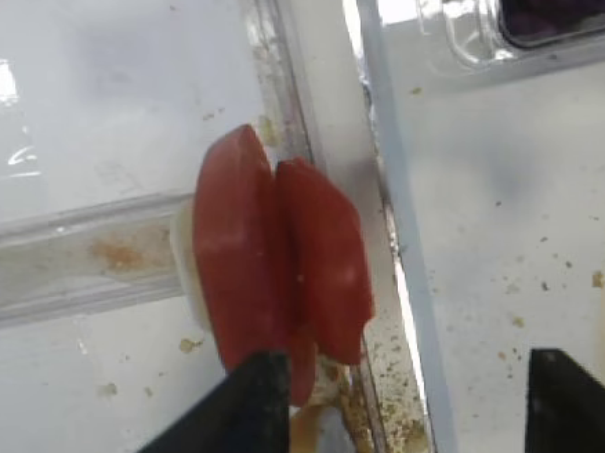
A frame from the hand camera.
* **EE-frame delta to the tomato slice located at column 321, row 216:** Left by 0.021 metres; up by 0.014 metres; forward by 0.059 metres.
